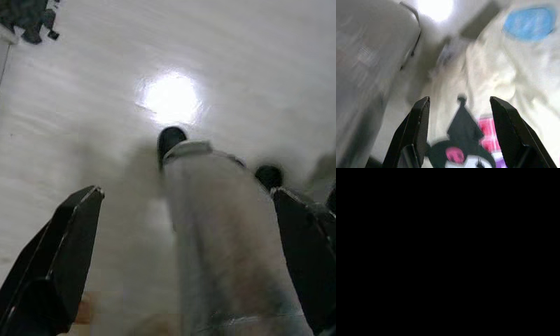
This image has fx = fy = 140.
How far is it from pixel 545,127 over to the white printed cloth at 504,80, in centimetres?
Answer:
9.6 centimeters
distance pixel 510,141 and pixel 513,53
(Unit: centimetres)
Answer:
20.7 centimeters
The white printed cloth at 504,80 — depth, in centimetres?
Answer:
24.0 centimeters
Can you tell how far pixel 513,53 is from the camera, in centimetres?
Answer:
25.1 centimeters
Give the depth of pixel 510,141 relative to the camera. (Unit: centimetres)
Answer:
8.0 centimeters
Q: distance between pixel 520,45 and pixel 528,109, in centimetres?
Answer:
11.2 centimeters
